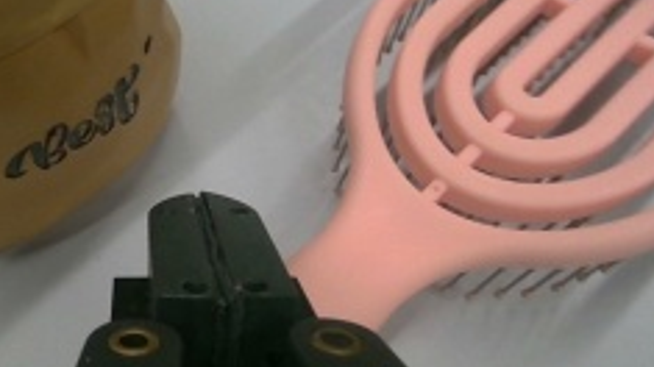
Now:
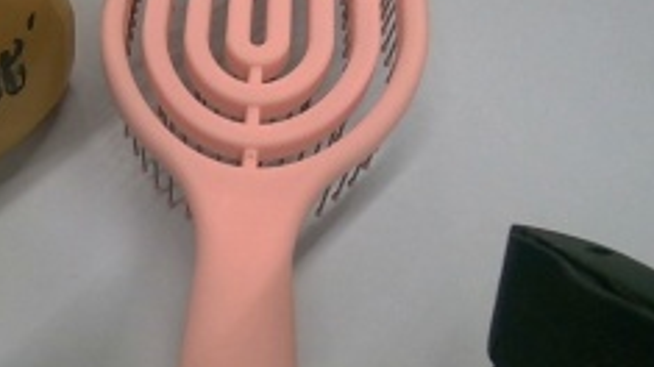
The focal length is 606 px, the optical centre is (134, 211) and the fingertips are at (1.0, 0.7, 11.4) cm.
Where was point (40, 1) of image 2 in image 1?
[157, 23]
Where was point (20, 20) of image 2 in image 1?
[138, 44]
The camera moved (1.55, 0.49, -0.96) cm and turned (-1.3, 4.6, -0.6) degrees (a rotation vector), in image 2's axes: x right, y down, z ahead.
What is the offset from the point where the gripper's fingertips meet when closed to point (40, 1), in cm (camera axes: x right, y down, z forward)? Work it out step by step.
In image 1: (157, 23)
Lens distortion: small
Corrected for the turn = (157, 23) rotated by (1.3, -4.6, 0.6) degrees = (110, 8)
Disparity in x = 110 - 40 = 70 px
Pixels from centre = 110 - 134 = -24 px
Depth = (focal length * move right - pixels from centre * move ahead) / disparity = (606 * 1.55 - (-24) * (-0.96)) / 70 = (939.3 - 23.04) / 70 = 916.26 / 70 = 13.1 cm
Right of the camera = (x - centre x) * depth / focal length = (40 - 134) * 13.1 / 606 = -2.0 cm
Down from the camera = (y - centre y) * depth / focal length = (1 - 211) * 13.1 / 606 = -4.5 cm
From the fingertips = (right, down, depth) - fingertips = (-2.0, -4.5, 13.1) - (1.0, 0.7, 11.4) = (-3.0, -5.2, 1.7) cm
Would the fingertips close on that exact spot? no
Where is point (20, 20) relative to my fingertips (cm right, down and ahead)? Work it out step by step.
In image 1: (138, 44)
Lens distortion: small
Corrected for the turn = (138, 44) rotated by (1.3, -4.6, 0.6) degrees = (91, 28)
Disparity in x = 91 - 20 = 71 px
Pixels from centre = 91 - 134 = -43 px
Depth = (focal length * move right - pixels from centre * move ahead) / disparity = (606 * 1.55 - (-43) * (-0.96)) / 71 = (939.3 - 41.28) / 71 = 898.02 / 71 = 12.6 cm
Right of the camera = (x - centre x) * depth / focal length = (20 - 134) * 12.6 / 606 = -2.4 cm
Down from the camera = (y - centre y) * depth / focal length = (20 - 211) * 12.6 / 606 = -4.0 cm
From the fingertips = (right, down, depth) - fingertips = (-2.4, -4.0, 12.6) - (1.0, 0.7, 11.4) = (-3.4, -4.7, 1.2) cm
Would the fingertips close on that exact spot? no
